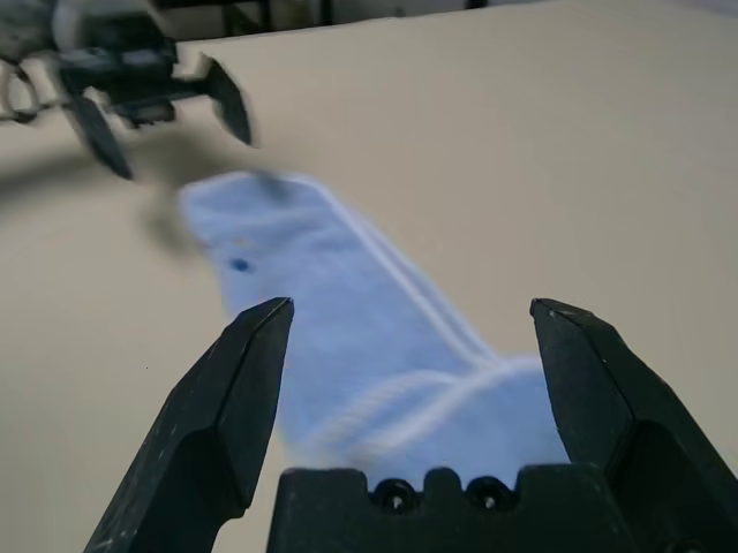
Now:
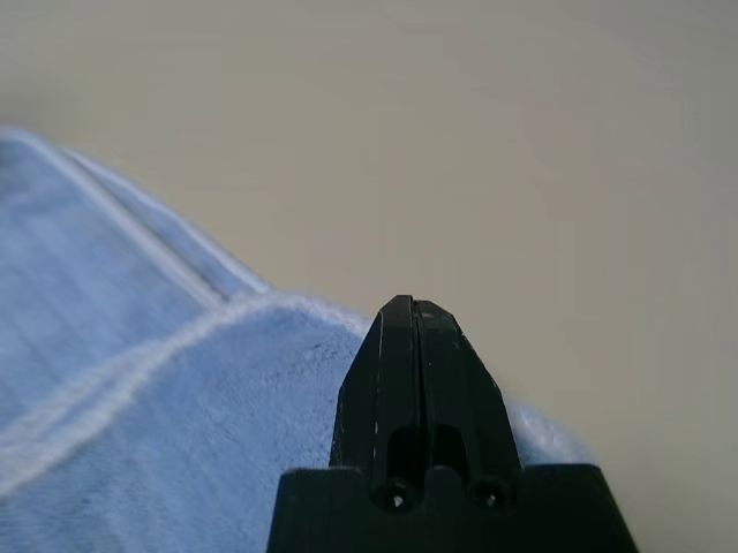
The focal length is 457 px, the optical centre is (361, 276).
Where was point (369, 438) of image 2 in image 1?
on the gripper
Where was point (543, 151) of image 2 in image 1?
[696, 316]
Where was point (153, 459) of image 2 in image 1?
[428, 451]
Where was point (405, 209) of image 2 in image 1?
hidden
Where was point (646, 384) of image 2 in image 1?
out of view
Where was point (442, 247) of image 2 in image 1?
hidden
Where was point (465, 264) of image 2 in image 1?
hidden
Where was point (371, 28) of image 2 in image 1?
[563, 170]
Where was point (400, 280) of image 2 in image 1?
hidden
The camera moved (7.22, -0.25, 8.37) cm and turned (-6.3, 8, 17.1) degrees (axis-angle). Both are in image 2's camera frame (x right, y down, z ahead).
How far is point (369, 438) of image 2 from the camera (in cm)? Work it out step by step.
Match in image 1: it moves with the camera, so can't triangulate
Estimated depth ≈ 7.6 cm
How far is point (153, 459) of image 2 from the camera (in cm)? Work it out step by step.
Match in image 1: (428, 451)
Lens distortion: small
Corrected for the turn = (428, 451) rotated by (6.3, -8, -17.1) degrees = (402, 377)
Shift in x = 402 − 153 = 249 px
Pixels from centre = 402 − 361 = 41 px
Depth = (focal length × move right − pixels from centre × move ahead) / shift = (457 × 7.22 − 41 × 8.37) / 249 = (3299.54 − 343.17) / 249 = 2956.37 / 249 = 11.9 cm
